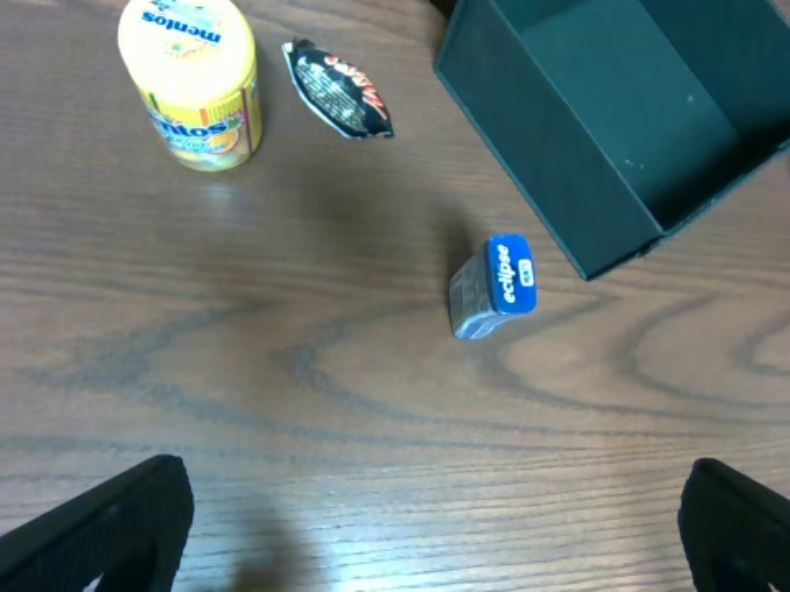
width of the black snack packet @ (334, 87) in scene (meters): 0.037
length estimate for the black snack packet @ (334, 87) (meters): 0.078
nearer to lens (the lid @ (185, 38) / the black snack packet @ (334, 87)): lid
